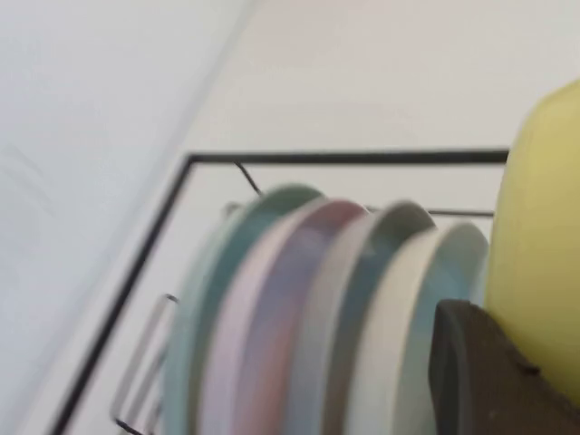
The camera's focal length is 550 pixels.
Need to know if pixel 497,349 is further from the camera than pixel 494,410. Return a boolean.
true
Determine the additional camera distance of pixel 458,319 over pixel 479,381. Use millimetres. Answer in a sentence.
Relative to pixel 479,381, pixel 458,319 is further back by 22 millimeters.
For this image, determine the depth of pixel 474,343. Use millimetres. Answer in a sentence.
The camera is separated from pixel 474,343 by 92 millimeters.
How far do you reckon pixel 474,343 is from pixel 497,349 in millimetres? Answer in a sentence.
From pixel 474,343 to pixel 497,349 it is 4 millimeters.
dist pixel 458,319 to pixel 479,381 in millimetres? Answer in a sentence.
The actual distance between pixel 458,319 and pixel 479,381 is close to 23 millimeters.
